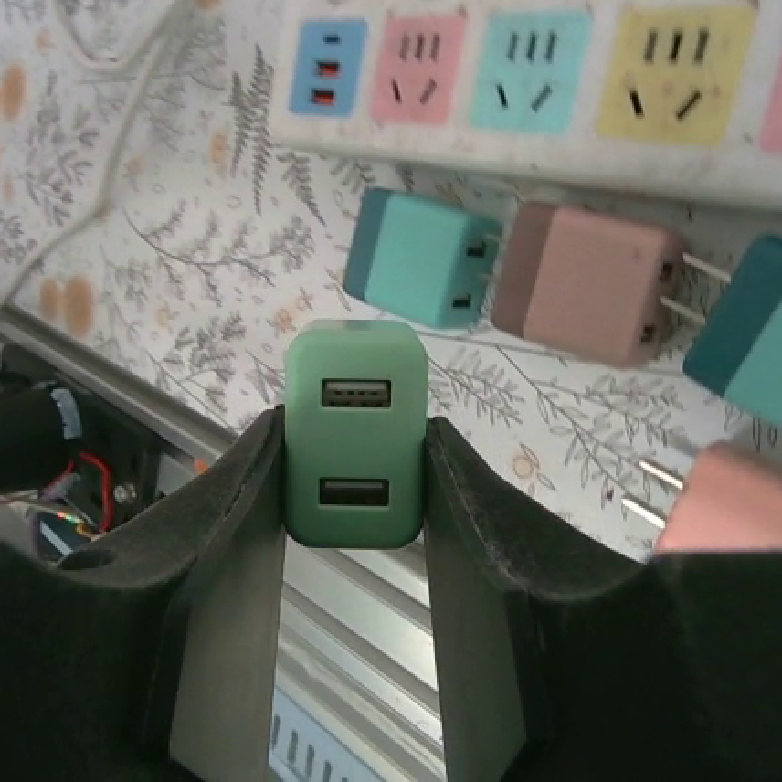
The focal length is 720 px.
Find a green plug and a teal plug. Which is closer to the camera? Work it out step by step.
Green plug: at (355, 435), depth ≈ 12.8 cm
Teal plug: at (417, 258), depth ≈ 24.2 cm
Depths: 12.8 < 24.2
Closer to the camera: green plug
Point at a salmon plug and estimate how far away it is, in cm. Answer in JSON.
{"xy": [766, 499], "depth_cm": 17.4}
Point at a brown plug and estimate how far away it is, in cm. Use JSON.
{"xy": [591, 280], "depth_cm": 20.1}
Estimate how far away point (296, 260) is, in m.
0.319
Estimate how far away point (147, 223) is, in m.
0.400
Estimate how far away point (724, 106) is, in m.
0.173
